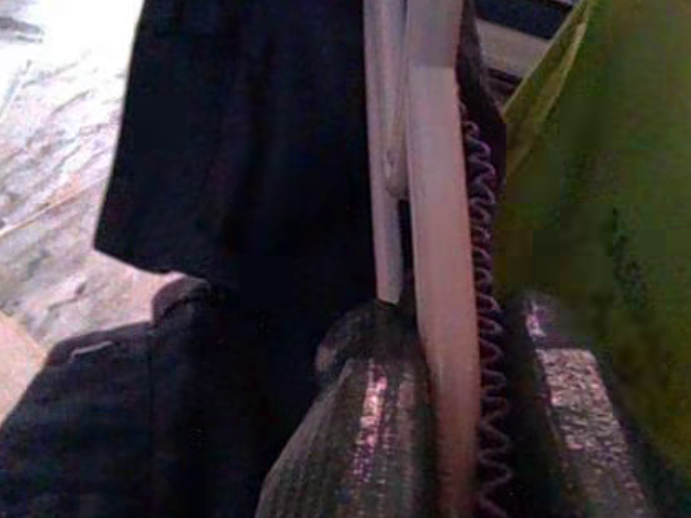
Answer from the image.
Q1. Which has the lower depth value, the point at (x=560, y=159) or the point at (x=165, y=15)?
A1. the point at (x=165, y=15)

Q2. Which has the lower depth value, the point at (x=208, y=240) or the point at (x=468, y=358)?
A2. the point at (x=468, y=358)

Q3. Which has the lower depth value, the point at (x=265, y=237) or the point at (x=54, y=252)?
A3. the point at (x=265, y=237)

